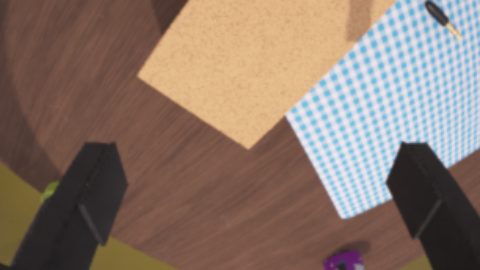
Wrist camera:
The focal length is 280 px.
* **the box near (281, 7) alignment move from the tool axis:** 1 cm right, 4 cm up
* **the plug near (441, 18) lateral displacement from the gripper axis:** 18 cm right
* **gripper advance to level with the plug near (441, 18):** 14 cm
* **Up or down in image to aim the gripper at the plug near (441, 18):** Up
